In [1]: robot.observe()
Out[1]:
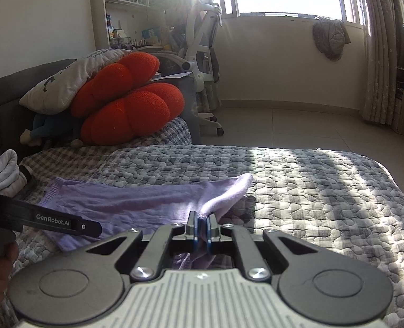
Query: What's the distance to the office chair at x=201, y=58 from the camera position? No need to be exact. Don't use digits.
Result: one thousand two hundred thirty millimetres
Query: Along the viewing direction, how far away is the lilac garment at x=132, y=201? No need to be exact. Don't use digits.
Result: two hundred sixty-eight millimetres
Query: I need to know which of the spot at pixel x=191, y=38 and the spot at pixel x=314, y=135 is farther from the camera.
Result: the spot at pixel x=314, y=135
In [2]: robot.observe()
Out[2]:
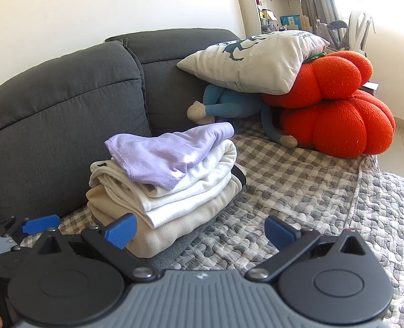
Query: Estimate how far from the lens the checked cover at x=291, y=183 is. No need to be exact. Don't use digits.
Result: three hundred sixty-three millimetres
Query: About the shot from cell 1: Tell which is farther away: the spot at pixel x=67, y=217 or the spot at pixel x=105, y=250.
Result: the spot at pixel x=67, y=217
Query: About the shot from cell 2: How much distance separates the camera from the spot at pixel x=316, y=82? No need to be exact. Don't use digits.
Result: three hundred eighty-one millimetres
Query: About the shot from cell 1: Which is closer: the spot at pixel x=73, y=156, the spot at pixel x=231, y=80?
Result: the spot at pixel x=73, y=156
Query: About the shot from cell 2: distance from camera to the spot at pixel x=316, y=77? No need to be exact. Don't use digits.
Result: three hundred eighty-one millimetres
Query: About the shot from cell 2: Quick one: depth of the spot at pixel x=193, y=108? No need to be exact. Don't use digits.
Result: five hundred twenty millimetres
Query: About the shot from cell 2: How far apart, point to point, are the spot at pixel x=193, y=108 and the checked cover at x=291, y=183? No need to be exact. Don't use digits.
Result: three hundred eighteen millimetres
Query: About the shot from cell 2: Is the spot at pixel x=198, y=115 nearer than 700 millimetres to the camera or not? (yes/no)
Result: yes
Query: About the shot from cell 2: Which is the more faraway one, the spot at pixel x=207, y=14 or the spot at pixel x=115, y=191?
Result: the spot at pixel x=207, y=14
